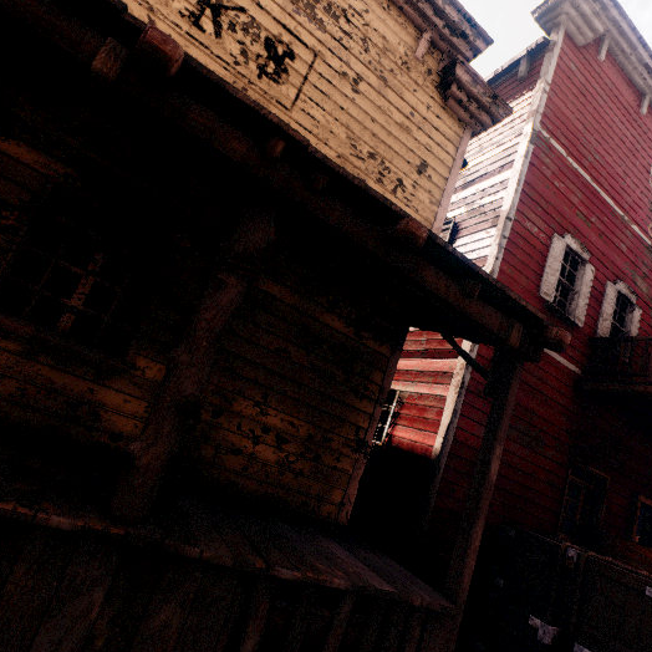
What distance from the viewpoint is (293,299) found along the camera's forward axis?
5.12 metres

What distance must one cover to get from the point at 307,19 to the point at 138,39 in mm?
4130

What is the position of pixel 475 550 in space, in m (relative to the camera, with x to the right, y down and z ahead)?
(1.42, 2.15, 3.85)

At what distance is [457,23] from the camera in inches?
259

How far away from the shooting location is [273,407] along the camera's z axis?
4866 millimetres

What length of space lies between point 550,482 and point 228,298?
7600 mm

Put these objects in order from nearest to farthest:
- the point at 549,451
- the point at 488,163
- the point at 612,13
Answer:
the point at 549,451 < the point at 488,163 < the point at 612,13

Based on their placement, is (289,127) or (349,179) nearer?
(289,127)

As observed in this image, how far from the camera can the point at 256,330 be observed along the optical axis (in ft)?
15.9

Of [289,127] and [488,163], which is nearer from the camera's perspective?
[289,127]

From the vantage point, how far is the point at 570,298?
8533 mm

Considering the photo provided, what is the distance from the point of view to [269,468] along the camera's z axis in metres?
4.80

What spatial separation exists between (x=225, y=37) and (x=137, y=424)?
15.5 feet

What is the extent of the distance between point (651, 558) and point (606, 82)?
9.84 meters

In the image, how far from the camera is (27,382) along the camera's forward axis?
362 cm

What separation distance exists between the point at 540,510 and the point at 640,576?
9.83ft

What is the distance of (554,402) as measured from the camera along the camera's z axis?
312 inches

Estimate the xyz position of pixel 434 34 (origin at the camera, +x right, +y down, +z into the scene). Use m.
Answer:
(1.71, -4.64, 6.61)

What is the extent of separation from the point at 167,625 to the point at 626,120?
13.0 metres

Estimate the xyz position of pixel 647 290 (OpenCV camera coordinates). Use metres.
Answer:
(7.55, -0.81, 9.97)

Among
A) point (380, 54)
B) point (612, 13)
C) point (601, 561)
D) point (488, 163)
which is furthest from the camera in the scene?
point (612, 13)

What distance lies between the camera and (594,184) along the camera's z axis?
29.8 feet

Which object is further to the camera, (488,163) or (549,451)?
(488,163)
